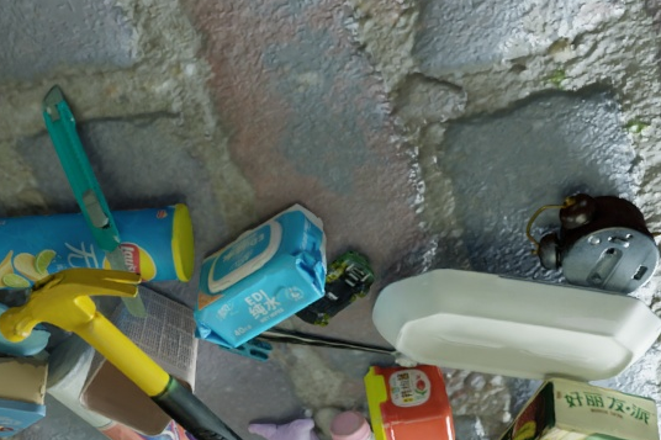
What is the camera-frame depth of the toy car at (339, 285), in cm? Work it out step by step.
Edge pixels: (364, 254), (316, 325)
True size across the view ≈ 8.2 cm
Size in the image = √((364 - 316)² + (325 - 254)²) = 86 px
Focal length ≈ 1130 px
Depth = focal length · true size / size in the image = 1130 · 8.2 / 86 = 107.7 cm
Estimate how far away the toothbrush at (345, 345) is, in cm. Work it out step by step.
Edge pixels: (256, 337), (415, 364)
True size across the view ≈ 16.3 cm
Size in the image = √((415 - 256)² + (364 - 337)²) = 161 px
Depth = focal length · true size / size in the image = 1130 · 16.3 / 161 = 114.4 cm
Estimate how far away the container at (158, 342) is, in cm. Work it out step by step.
Edge pixels: (174, 299), (117, 422)
True size across the view ≈ 13.2 cm
Size in the image = √((174 - 117)² + (422 - 299)²) = 136 px
Depth = focal length · true size / size in the image = 1130 · 13.2 / 136 = 109.7 cm
